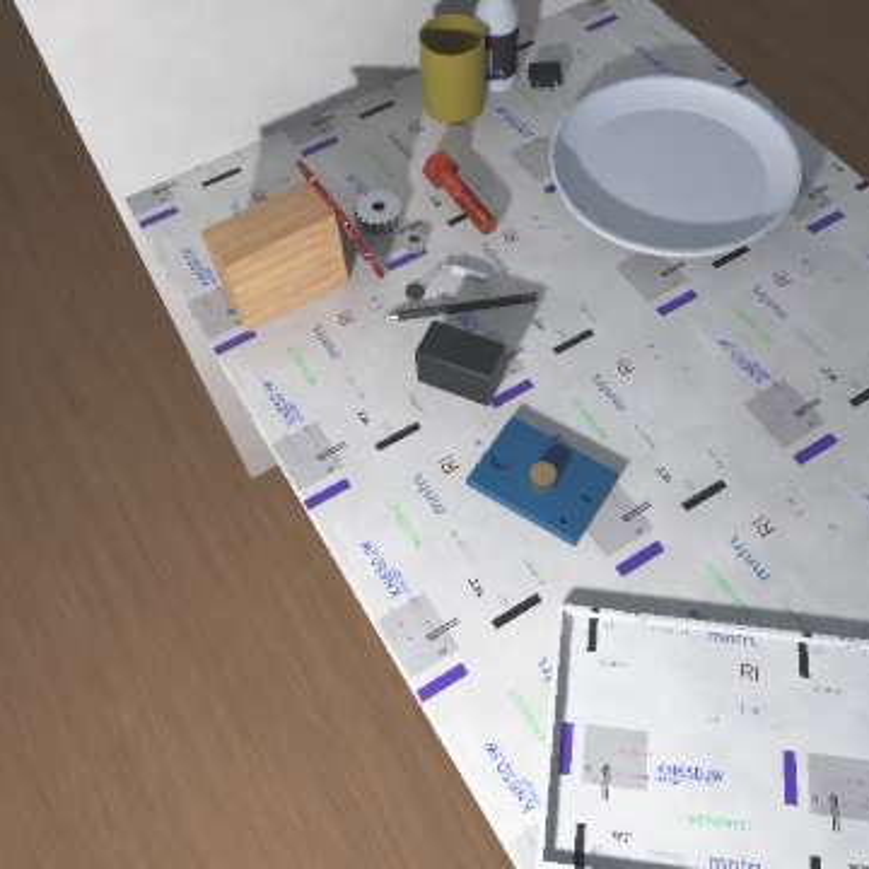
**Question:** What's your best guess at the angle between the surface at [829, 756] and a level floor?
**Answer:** 0 deg.

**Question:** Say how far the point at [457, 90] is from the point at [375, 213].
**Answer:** 17 centimeters.

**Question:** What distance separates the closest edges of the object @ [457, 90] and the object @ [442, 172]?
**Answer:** 7 centimeters.

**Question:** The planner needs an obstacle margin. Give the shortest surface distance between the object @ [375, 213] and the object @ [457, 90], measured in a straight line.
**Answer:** 13 centimeters.

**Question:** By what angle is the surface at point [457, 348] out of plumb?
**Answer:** 90 deg.

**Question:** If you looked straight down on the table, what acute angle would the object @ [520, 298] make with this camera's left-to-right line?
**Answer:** 8 deg.

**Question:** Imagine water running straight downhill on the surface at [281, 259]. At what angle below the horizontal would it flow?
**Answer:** 90 deg.

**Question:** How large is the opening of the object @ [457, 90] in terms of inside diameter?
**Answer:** 6 centimeters.

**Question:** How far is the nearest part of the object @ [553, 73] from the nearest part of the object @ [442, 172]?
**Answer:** 14 centimeters.

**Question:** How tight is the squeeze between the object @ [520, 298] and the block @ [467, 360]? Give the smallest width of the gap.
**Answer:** 4 centimeters.

